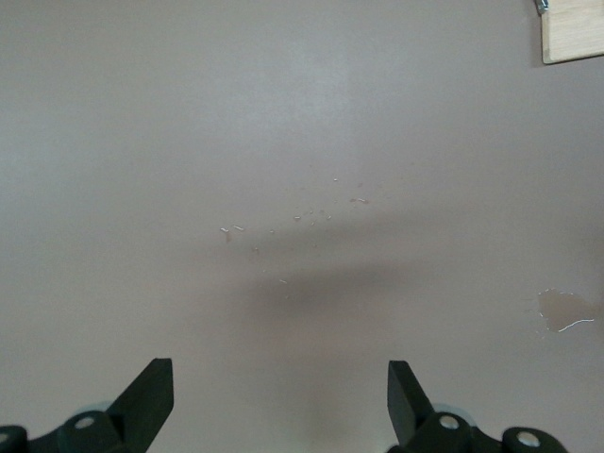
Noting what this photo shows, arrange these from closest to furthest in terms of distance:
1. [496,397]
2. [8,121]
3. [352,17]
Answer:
[352,17] < [8,121] < [496,397]

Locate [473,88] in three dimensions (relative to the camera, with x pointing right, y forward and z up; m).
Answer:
(0.223, 0.480, 0.189)

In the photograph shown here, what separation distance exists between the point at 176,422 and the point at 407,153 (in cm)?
56.1

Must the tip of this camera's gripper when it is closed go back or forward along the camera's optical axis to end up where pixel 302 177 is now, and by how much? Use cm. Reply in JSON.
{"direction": "forward", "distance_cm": 34.7}

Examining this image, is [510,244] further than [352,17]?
Yes

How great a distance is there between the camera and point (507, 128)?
0.490 metres

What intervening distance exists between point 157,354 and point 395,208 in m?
0.432

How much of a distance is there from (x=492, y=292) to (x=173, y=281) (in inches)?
18.73

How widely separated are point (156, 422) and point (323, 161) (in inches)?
16.40

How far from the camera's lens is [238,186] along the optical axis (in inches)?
20.35

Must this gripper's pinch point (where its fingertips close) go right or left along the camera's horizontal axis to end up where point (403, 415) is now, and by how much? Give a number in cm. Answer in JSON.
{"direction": "right", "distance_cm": 4.5}

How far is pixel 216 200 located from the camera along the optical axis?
52.2cm

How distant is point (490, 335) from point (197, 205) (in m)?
0.478

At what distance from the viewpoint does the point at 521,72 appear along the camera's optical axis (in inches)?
18.68

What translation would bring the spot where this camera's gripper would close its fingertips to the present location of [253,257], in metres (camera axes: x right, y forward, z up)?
(-0.065, 0.374, 0.023)

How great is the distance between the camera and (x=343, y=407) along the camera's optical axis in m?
0.585

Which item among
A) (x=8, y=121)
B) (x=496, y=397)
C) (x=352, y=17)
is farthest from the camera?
(x=496, y=397)

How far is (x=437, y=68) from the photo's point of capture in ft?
1.564

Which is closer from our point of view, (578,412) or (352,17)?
(352,17)

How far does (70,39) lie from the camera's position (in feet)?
1.584

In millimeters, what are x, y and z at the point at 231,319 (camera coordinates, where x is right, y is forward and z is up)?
(-112, 559, -136)

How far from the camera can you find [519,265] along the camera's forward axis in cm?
52.8

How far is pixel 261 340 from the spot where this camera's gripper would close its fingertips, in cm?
41.8

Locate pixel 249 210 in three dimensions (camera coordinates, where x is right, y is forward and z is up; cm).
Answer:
(-7.9, 52.4, 2.8)

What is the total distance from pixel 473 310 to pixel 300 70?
0.424m

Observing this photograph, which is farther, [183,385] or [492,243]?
[183,385]

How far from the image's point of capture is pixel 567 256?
20.60 inches
